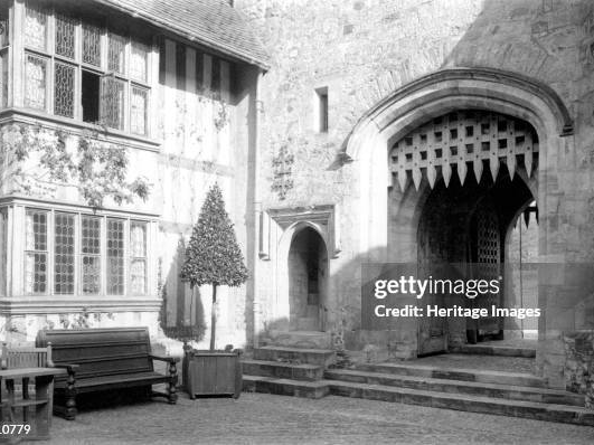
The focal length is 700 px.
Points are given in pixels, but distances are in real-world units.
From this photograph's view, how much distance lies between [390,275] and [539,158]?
2931mm

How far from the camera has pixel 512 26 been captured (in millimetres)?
9145

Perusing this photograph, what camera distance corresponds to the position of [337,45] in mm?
10888

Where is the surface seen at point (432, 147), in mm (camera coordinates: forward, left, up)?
(10328, -2006, 1119)

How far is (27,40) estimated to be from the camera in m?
8.43

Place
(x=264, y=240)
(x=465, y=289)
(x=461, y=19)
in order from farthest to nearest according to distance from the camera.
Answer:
(x=465, y=289) > (x=264, y=240) > (x=461, y=19)

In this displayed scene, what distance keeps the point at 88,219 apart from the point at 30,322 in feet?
5.07

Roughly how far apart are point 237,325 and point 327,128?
3572 millimetres

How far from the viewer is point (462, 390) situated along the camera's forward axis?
8.84 metres

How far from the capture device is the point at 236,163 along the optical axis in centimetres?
1185

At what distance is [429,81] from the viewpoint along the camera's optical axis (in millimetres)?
9836

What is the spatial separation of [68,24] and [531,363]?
816 centimetres

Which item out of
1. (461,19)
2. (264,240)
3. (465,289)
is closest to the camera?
(461,19)

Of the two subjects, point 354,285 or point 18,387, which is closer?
point 18,387

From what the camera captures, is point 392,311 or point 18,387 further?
point 392,311

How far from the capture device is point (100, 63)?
935 cm

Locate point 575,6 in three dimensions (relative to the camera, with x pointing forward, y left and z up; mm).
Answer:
(8635, -3454, 2684)

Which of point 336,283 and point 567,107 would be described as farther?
point 336,283

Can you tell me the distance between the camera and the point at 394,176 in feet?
35.5

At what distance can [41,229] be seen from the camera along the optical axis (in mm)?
8473

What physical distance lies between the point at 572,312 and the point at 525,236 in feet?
49.6

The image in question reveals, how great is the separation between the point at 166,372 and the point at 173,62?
4719 millimetres

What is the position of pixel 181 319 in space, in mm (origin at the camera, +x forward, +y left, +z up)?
(10648, 1758, -1476)
